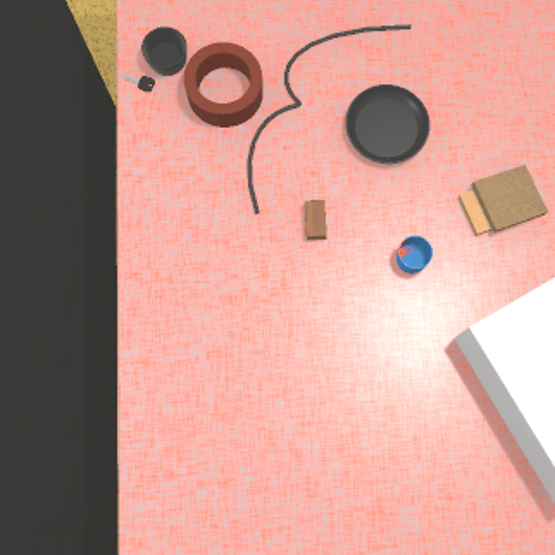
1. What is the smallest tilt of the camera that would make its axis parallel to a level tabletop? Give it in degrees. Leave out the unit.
78
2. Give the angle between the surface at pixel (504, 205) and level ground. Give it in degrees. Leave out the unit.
11
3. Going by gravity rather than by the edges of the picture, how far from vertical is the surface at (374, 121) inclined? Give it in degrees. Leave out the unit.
90
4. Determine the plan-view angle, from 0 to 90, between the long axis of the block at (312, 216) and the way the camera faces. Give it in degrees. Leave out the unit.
1
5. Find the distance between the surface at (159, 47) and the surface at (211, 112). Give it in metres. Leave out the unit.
0.15
